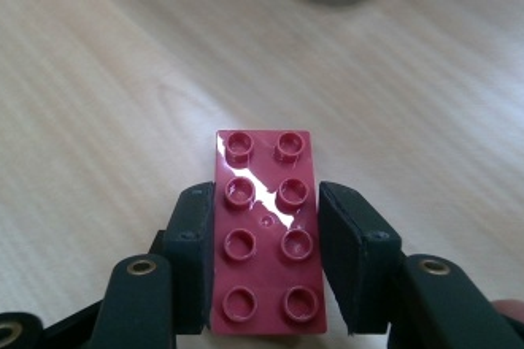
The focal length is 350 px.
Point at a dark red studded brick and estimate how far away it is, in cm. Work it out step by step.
Position in the image: (269, 230)
Opposite edges: (268, 130), (268, 333)
Size in the image = 333 − 130 = 203 px
Actual size ≈ 5.8 cm
Distance from the camera = focal length × actual size ÷ size in the image = 350 × 5.8 ÷ 203 = 10.0 cm
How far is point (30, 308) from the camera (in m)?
0.108
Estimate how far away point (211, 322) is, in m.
0.085
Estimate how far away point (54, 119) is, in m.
0.133
